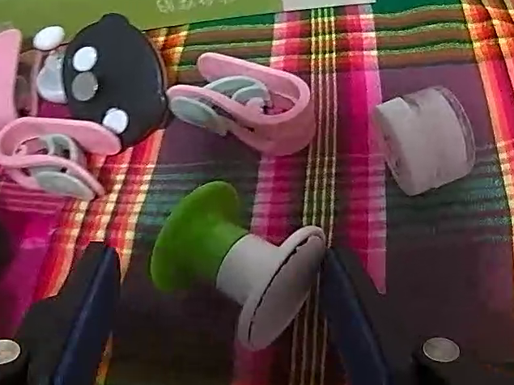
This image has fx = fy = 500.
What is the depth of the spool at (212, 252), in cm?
12.3
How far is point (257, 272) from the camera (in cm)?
10.6
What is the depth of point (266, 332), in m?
0.109
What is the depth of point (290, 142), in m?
0.150
